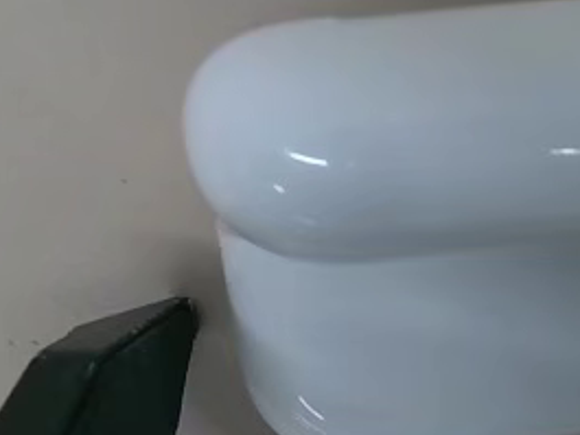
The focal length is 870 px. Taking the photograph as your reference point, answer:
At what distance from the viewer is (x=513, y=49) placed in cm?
6.8

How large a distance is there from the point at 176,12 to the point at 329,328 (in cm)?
3.6

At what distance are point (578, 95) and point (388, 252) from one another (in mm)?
20

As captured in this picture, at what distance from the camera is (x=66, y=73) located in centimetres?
9.3

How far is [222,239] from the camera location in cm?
9.0

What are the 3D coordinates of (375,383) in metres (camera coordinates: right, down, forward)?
(0.009, 0.017, 0.088)

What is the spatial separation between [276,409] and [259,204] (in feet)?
0.10

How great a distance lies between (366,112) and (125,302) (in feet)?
0.14

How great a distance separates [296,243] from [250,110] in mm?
12

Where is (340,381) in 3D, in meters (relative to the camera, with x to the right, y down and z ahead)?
(0.005, 0.017, 0.088)

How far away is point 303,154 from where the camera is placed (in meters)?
0.07

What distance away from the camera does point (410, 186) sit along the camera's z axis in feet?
0.22

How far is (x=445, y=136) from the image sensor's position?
0.218 feet

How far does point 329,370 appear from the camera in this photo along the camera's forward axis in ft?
0.29

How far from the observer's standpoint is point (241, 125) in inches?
2.71

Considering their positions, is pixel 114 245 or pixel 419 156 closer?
pixel 419 156

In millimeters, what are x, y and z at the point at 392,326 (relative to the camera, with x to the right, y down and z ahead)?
(10, 11, 87)

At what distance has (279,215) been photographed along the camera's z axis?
2.75 inches
